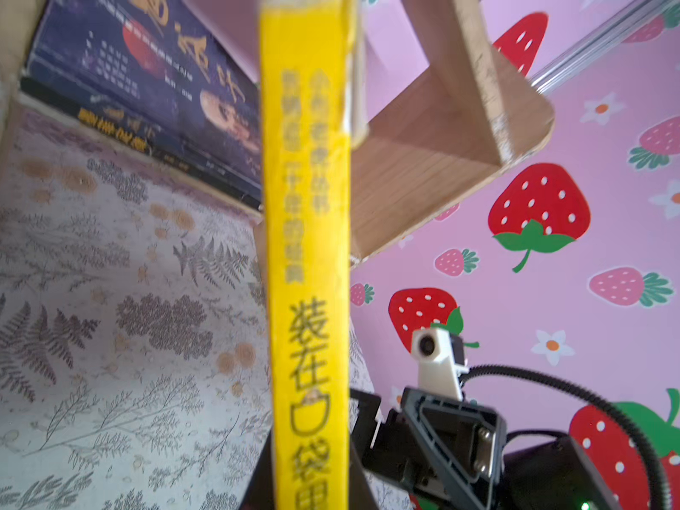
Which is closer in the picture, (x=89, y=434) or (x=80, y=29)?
(x=80, y=29)

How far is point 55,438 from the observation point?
0.223 meters

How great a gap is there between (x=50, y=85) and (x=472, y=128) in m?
0.406

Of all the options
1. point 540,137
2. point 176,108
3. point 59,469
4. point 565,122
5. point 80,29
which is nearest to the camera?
point 80,29

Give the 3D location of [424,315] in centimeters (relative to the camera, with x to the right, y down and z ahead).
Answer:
(20.6, 14.4, 73.9)

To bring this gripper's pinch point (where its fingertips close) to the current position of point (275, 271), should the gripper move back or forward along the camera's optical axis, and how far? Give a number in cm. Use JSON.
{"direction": "back", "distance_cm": 5.0}

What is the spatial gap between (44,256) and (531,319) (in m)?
0.798

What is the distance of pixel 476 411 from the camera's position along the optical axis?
0.715 feet

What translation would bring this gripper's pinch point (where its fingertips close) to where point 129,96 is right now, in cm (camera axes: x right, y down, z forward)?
(-11.8, -14.6, 7.5)

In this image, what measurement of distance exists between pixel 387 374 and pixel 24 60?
78.9 centimetres

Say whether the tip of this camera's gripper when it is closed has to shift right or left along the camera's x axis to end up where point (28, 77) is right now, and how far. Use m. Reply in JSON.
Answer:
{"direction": "left", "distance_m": 0.149}

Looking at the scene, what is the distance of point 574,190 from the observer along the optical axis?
2.093ft

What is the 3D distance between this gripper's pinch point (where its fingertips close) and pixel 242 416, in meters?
0.357

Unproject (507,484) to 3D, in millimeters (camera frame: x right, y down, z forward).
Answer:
(140, 182, 250)

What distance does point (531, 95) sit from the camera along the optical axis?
35.1 centimetres

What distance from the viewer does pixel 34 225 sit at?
0.287 m

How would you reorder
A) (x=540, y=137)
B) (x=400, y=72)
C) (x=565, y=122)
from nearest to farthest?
(x=540, y=137) → (x=400, y=72) → (x=565, y=122)

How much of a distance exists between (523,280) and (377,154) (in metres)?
0.421

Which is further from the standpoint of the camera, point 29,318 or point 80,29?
point 29,318

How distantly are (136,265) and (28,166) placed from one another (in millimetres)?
160

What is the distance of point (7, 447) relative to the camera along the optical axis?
199mm

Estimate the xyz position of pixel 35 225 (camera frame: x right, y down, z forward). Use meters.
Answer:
(-0.346, -0.032, 0.287)

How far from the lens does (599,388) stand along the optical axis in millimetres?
545

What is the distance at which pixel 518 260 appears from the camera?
2.161 ft

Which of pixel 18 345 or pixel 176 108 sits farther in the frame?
pixel 18 345

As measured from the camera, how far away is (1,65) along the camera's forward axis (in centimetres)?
13.4

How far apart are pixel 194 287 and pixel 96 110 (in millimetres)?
306
